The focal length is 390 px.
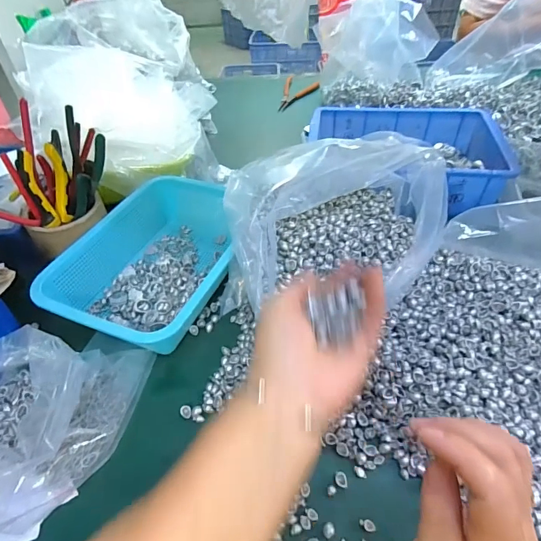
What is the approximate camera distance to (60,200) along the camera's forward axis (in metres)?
0.480

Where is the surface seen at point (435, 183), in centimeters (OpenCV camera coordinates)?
(20.8, -11.0, 49.1)

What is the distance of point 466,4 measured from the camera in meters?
1.090

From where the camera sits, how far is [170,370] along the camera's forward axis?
0.447 m

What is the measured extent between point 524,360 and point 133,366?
419mm

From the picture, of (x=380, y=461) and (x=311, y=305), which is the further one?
(x=380, y=461)

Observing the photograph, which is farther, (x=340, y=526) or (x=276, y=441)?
(x=340, y=526)

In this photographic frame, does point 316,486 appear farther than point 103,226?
No

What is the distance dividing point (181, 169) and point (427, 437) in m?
0.517

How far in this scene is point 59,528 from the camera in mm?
348

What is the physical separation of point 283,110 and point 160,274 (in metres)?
0.538

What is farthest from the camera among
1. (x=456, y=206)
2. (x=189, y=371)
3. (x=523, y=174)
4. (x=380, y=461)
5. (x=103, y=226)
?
(x=523, y=174)

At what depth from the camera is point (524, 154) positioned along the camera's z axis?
0.676 metres

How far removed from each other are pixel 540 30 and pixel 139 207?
88.7 cm

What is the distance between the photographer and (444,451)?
7.86 inches

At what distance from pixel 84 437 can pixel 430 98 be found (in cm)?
80.5

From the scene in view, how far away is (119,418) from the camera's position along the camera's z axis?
400 mm

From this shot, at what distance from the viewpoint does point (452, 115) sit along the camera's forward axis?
0.677 m

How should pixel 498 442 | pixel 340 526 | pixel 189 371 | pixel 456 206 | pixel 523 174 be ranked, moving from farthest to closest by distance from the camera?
pixel 523 174, pixel 456 206, pixel 189 371, pixel 340 526, pixel 498 442

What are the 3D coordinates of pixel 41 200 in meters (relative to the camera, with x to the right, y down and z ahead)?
(-0.269, -0.082, 0.457)

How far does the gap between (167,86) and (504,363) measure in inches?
28.49

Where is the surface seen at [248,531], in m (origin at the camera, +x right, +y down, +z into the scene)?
(-0.011, 0.135, 0.202)

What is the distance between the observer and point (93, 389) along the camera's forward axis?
41.5 cm
